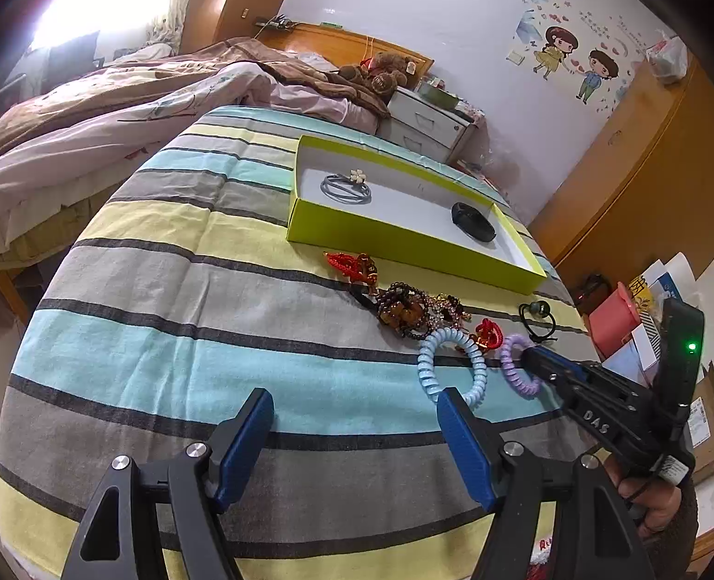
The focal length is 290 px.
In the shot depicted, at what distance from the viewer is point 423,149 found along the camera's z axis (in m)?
1.253

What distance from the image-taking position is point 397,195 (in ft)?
1.021

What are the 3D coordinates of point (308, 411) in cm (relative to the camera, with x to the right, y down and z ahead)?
(-2.3, 5.7, 12.3)

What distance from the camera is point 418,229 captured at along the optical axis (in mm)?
276

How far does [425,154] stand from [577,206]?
0.762 metres

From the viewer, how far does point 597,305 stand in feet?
2.783

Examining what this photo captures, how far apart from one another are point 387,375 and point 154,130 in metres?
0.650

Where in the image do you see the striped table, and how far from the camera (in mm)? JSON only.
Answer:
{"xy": [176, 317], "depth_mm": 126}

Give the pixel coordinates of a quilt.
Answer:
[106,114]

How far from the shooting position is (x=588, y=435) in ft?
0.594

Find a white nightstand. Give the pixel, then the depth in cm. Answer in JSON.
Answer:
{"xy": [430, 123], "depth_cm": 115.7}

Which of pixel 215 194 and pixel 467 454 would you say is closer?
pixel 467 454

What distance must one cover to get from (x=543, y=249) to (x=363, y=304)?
1240 mm

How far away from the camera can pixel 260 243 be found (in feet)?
0.602

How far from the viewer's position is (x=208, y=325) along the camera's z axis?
13.2 cm

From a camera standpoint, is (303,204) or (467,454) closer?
(467,454)

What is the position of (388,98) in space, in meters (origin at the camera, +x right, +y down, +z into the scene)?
(0.151, -0.964, 1.181)

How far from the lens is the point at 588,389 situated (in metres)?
0.133

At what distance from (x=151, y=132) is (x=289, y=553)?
27.26 inches

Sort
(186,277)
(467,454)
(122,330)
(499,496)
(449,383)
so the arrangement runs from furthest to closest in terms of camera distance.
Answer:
(449,383)
(186,277)
(122,330)
(467,454)
(499,496)
